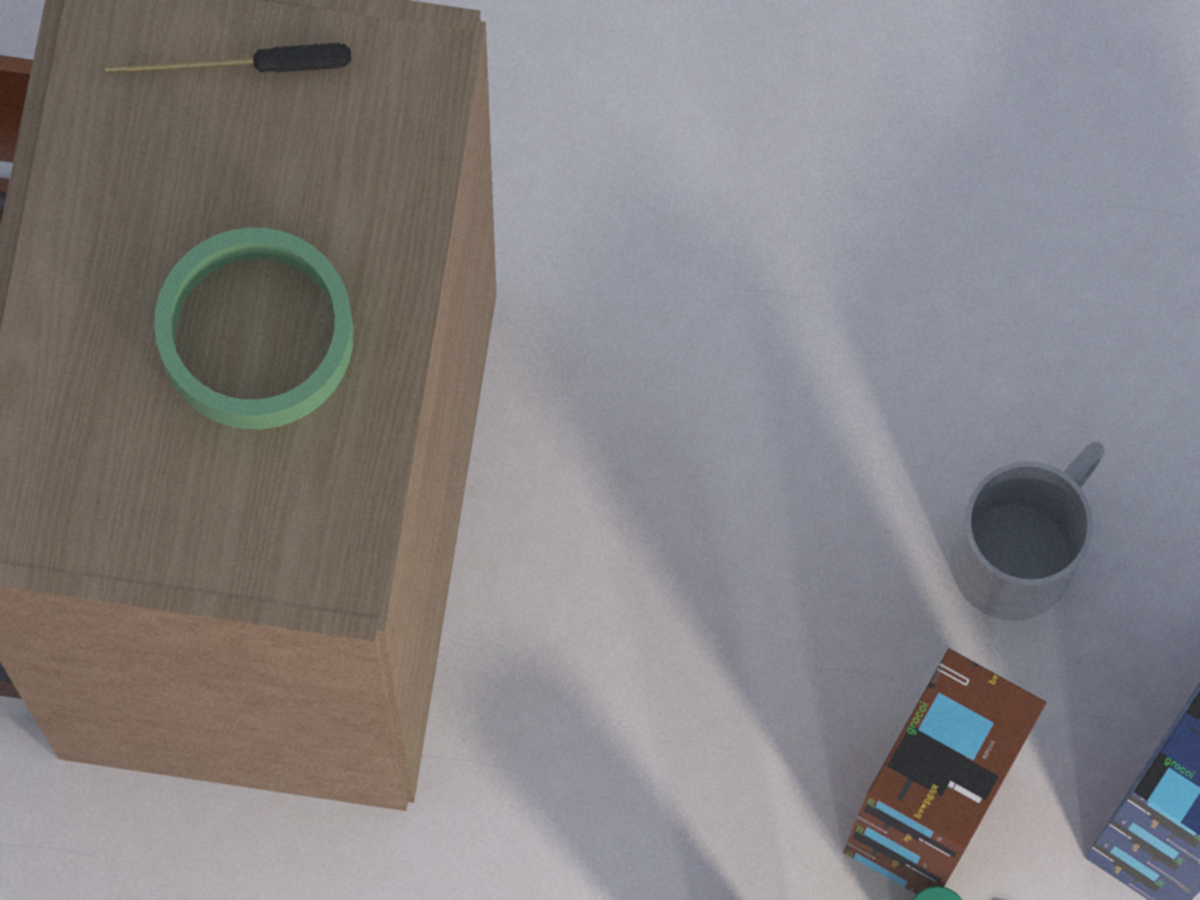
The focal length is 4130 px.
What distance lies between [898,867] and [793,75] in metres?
0.483

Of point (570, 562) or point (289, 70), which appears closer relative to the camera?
point (289, 70)

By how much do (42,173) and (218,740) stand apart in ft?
1.235

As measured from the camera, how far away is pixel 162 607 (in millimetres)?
1899

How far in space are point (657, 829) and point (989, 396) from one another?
1.044 ft

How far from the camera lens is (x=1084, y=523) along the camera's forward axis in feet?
7.495

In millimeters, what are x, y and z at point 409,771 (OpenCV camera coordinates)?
(-103, 174, 2233)

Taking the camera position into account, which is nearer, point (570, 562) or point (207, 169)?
point (207, 169)

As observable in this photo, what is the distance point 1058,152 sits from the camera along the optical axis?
242.3 cm

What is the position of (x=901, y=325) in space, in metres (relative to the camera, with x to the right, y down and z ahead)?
(0.175, -0.072, 2.394)

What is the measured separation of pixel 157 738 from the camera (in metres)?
2.213

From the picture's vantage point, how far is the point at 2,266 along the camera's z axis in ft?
6.414

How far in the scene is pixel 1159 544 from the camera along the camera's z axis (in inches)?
92.95

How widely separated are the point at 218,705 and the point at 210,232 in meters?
0.278

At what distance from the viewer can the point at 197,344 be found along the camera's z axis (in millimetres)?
1933

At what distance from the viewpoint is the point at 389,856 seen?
2.308 meters

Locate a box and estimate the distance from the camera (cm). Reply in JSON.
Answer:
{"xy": [942, 774], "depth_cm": 214.1}
